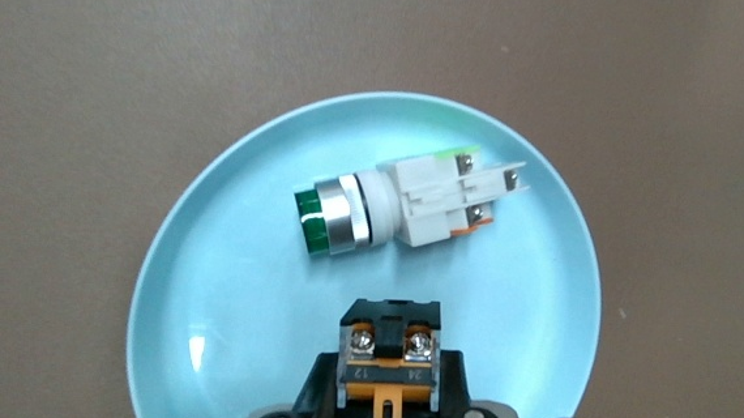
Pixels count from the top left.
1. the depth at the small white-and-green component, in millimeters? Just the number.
175
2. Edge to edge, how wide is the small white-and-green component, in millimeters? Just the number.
30
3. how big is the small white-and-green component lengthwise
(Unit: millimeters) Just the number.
79
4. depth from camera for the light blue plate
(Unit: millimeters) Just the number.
189
